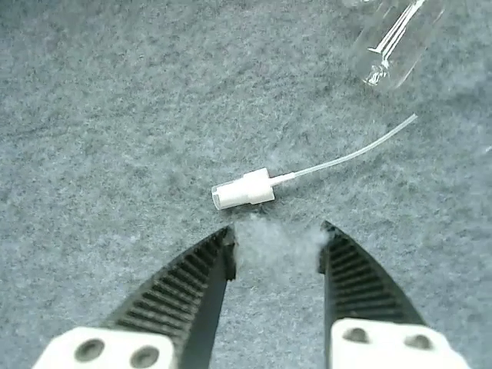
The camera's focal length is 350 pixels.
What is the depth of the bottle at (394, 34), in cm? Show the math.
True size ≈ 4.6 cm
Edge pixels: (370, 18), (421, 52)
Size in the image = √((421 - 370)² + (52 - 18)²) = 61 px
Depth = focal length × true size / size in the image = 350 × 4.6 / 61 = 26.4 cm
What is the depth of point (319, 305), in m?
0.245
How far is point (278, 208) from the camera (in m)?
0.254
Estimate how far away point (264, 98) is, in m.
0.264
